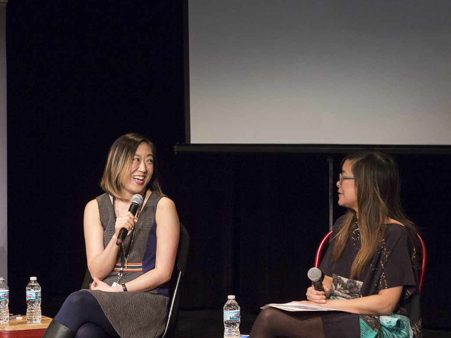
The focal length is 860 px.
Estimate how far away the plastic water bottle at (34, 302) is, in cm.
360.9
